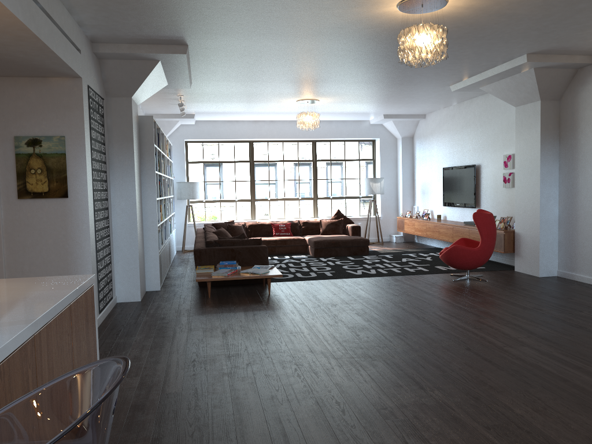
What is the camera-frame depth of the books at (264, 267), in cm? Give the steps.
Edges: (253, 266), (273, 267)
Physical size parallel to the image plane ≈ 29.2 cm
Size in the image = √((273 − 253)² + (267 − 266)²) = 20 px
Focal length ≈ 510 px
Depth = focal length × physical size ÷ size in the image = 510 × 29.2 ÷ 20 = 744.6 cm
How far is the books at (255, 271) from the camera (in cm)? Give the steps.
Edges: (241, 270), (269, 272)
Physical size parallel to the image plane ≈ 37.7 cm
Size in the image = √((269 − 241)² + (272 − 270)²) = 28 px
Depth = focal length × physical size ÷ size in the image = 510 × 37.7 ÷ 28 = 686.7 cm
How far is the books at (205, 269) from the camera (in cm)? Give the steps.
Edges: (195, 269), (214, 269)
Physical size parallel to the image plane ≈ 25.7 cm
Size in the image = 214 − 195 = 19 px
Depth = focal length × physical size ÷ size in the image = 510 × 25.7 ÷ 19 = 689.8 cm
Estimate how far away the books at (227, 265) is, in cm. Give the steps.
Edges: (216, 266), (239, 266)
Physical size parallel to the image plane ≈ 31.6 cm
Size in the image = 239 − 216 = 23 px
Depth = focal length × physical size ÷ size in the image = 510 × 31.6 ÷ 23 = 700.7 cm
